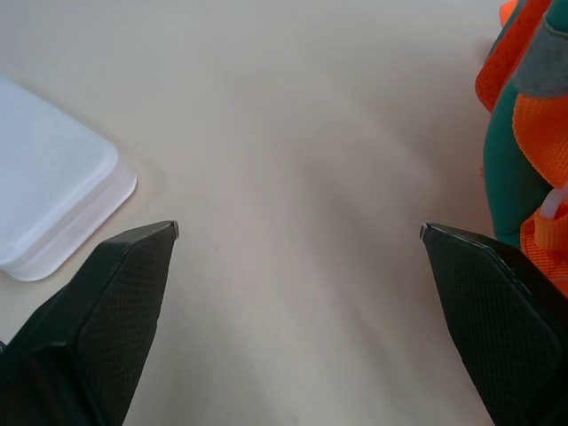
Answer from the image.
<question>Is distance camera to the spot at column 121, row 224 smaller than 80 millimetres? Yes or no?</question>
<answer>no</answer>
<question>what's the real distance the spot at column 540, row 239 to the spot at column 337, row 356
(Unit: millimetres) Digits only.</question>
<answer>85</answer>
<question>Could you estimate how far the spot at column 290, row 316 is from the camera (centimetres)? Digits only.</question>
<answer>15.3</answer>
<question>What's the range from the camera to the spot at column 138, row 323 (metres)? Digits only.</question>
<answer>0.074</answer>
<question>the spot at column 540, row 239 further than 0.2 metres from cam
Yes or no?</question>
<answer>no</answer>
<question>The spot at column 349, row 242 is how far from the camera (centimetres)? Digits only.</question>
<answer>16.9</answer>
